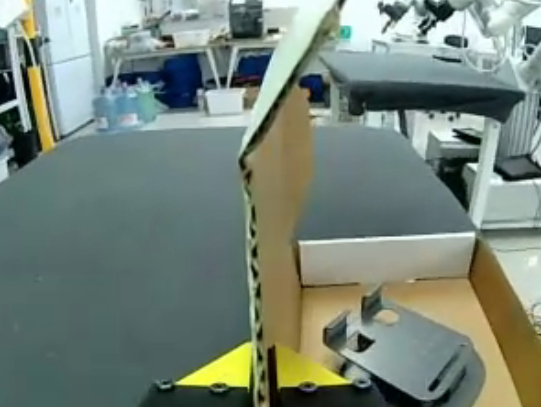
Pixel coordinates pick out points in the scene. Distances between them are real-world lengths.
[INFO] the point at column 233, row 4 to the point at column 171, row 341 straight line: 443.1 cm
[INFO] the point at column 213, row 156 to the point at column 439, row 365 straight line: 45.2 cm
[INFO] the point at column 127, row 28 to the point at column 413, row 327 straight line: 519.6 cm
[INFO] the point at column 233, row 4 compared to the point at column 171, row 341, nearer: The point at column 171, row 341
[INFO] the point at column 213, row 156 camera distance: 56.8 cm
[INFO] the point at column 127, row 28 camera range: 442.2 cm
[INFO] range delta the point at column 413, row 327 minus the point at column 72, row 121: -363.2 cm
